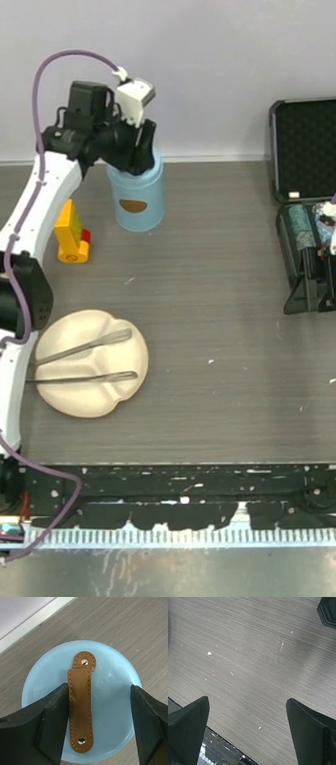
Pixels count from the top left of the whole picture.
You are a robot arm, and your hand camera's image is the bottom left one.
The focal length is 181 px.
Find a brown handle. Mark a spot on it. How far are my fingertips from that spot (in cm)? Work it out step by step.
Where the fingertips would meet: at (100, 687), depth ≈ 14.9 cm
Brown handle: at (80, 703), depth ≈ 14.7 cm
Ahead = object depth - fingertip depth = 14.7 - 14.9 = -0.2 cm
Right of the fingertips ≈ -1.6 cm
Down from the fingertips ≈ 1.2 cm
Distance = sqrt(ahead^2 + right^2 + down^2) = sqrt((-0.2)^2 + (-1.6)^2 + 1.2^2) = 2.0 cm
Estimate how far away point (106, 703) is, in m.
0.16
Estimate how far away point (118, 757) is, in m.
0.30
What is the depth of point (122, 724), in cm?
16.0
